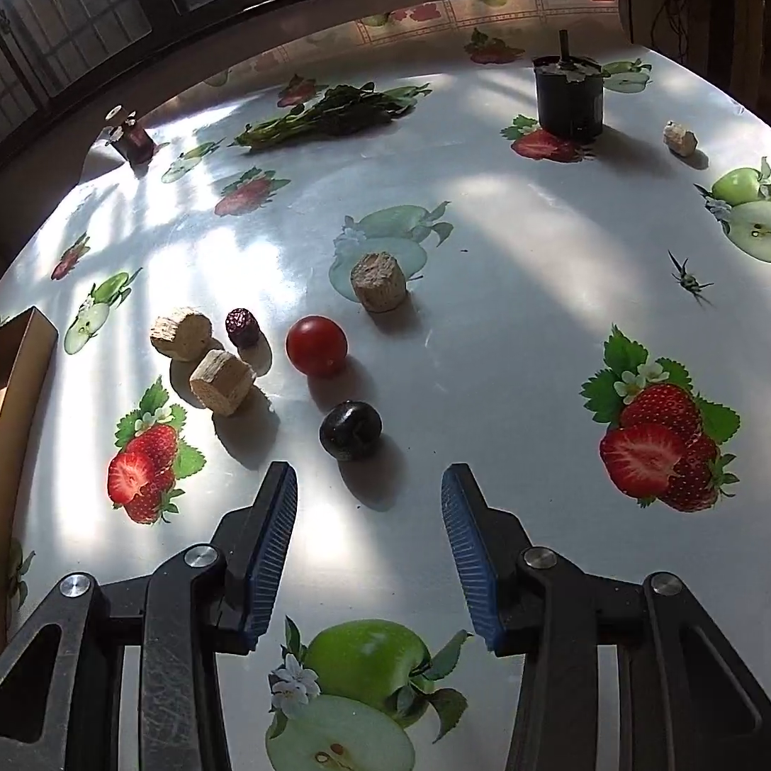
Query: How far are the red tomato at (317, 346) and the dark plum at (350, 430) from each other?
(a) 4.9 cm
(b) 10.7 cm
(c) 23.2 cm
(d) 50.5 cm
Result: a
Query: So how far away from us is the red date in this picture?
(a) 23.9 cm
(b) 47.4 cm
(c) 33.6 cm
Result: a
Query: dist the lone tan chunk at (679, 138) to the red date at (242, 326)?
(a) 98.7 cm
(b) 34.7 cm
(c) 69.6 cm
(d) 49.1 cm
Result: b
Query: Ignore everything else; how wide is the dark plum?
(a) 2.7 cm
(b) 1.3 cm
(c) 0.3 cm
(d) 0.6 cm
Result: a
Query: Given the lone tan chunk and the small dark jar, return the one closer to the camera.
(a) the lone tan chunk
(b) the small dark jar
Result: a
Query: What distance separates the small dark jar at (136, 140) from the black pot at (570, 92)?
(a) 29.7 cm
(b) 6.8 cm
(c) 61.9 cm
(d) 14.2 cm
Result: c
